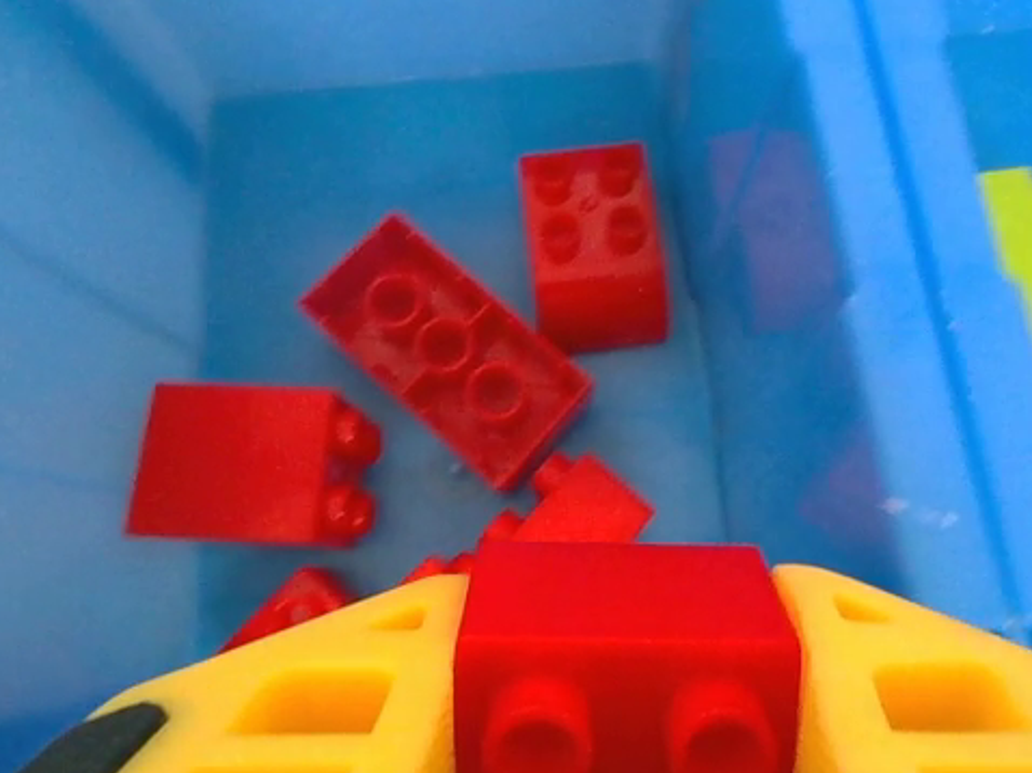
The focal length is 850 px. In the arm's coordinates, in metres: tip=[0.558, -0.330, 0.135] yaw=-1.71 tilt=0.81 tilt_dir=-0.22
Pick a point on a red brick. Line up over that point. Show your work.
Red brick: at (625, 612)
Where the gripper would land: (622, 616)
Error right in the image ≈ -0.002 m
Error up in the image ≈ 0.000 m
Image right, in the arm's axes = (cos(yaw), sin(yaw)) = (cos(-1.71), sin(-1.71)) = (-0.139, -0.990)
Image up, in the arm's axes = (-sin(yaw), cos(yaw)) = (0.990, -0.139)
Move = error right * image right + error up * image up = -0.002 * (-0.139, -0.990) + 0.000 * (0.990, -0.139) = (0.000, 0.002) m
Goal = tip + move = (0.558, -0.330) + (0.000, 0.002) = (0.558, -0.328) m
Distance to move = sqrt(0.000^2 + 0.002^2) = 0.002 m
Lined up to begin with (within 0.02 m)? 0.002 < 0.02, so yes
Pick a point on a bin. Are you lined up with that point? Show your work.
Bin: at (840, 106)
Where the gripper would land: (622, 616)
Error right in the image ≈ 0.029 m
Error up in the image ≈ 0.065 m
Image right, in the arm's axes = (cos(yaw), sin(yaw)) = (cos(-1.71), sin(-1.71)) = (-0.139, -0.990)
Image up, in the arm's axes = (-sin(yaw), cos(yaw)) = (0.990, -0.139)
Move = error right * image right + error up * image up = 0.029 * (-0.139, -0.990) + 0.065 * (0.990, -0.139) = (0.060, -0.038) m
Goal = tip + move = (0.558, -0.330) + (0.060, -0.038) = (0.618, -0.368) m
Distance to move = sqrt(0.060^2 + (-0.038)^2) = 0.071 m
Lined up (within 0.02 m)? 0.071 >= 0.02, so no
